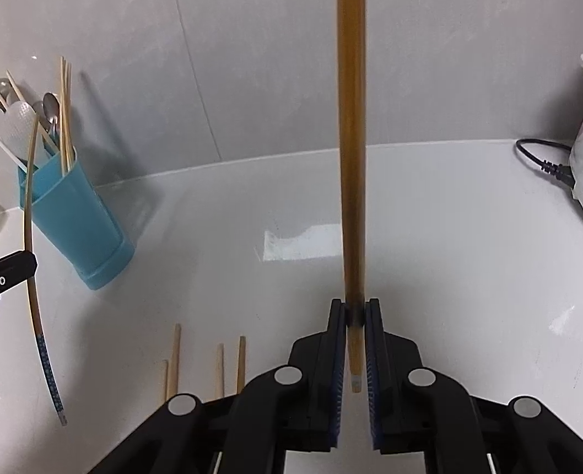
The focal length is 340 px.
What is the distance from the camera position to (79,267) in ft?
1.08

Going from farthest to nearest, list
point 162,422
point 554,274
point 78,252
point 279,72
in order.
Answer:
point 279,72, point 78,252, point 554,274, point 162,422

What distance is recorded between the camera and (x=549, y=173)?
0.35 meters

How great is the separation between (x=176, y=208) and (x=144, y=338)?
0.567 ft

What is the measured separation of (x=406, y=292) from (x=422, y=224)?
0.278ft

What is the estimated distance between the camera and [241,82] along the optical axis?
36.1cm

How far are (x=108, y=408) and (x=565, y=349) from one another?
1.378 feet

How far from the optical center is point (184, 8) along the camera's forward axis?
28.9 centimetres

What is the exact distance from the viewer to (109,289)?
34.8cm

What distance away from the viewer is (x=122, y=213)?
0.43 metres

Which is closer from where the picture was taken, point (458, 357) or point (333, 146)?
point (458, 357)

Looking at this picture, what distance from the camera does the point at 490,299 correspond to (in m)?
0.26

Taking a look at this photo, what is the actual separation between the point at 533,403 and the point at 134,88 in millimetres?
452

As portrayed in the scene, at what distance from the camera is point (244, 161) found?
0.45 meters

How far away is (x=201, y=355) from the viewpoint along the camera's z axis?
28.3 cm

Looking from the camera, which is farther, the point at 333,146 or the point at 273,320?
the point at 333,146

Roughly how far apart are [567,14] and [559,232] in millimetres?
275

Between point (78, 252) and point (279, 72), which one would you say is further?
point (279, 72)

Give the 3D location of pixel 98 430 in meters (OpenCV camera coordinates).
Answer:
(-0.192, 0.178, 0.245)

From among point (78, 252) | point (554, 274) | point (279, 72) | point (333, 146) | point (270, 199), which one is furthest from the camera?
point (333, 146)

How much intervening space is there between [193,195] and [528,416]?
0.42m

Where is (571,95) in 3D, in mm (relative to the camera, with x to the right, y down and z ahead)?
(379, -201, 320)

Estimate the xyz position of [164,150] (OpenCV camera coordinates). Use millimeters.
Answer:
(-178, -115, 435)
